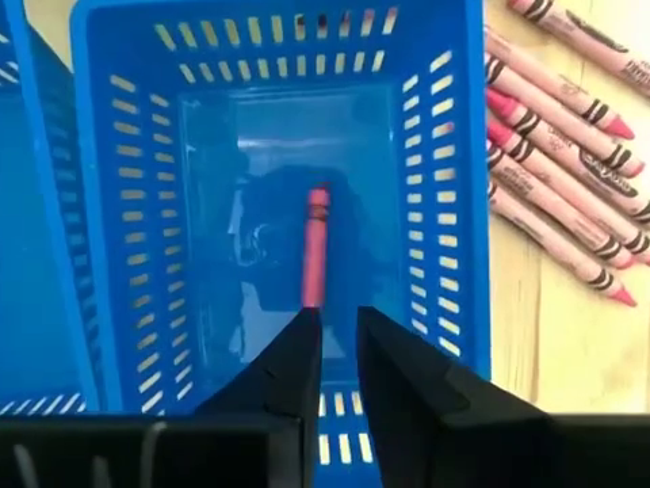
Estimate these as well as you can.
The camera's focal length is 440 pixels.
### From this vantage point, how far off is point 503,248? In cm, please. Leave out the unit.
18.5

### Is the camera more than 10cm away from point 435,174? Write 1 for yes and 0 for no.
1

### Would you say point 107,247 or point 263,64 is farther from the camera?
point 263,64

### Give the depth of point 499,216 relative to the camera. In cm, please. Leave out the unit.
18.3

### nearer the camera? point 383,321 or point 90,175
point 383,321

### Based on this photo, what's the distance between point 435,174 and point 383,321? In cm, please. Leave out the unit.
7.0

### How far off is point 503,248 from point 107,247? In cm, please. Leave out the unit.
14.9

